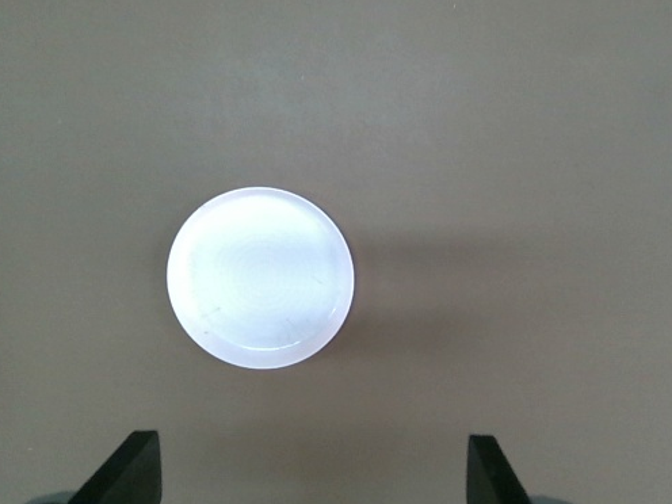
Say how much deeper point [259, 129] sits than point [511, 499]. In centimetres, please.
40.2 centimeters
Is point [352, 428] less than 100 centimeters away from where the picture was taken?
yes
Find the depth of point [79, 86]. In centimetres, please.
51.0 centimeters
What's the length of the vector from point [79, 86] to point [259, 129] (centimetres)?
17.7 centimeters
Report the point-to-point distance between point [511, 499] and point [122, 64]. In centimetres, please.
51.8 centimeters
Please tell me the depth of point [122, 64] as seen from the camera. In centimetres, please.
50.6 centimeters
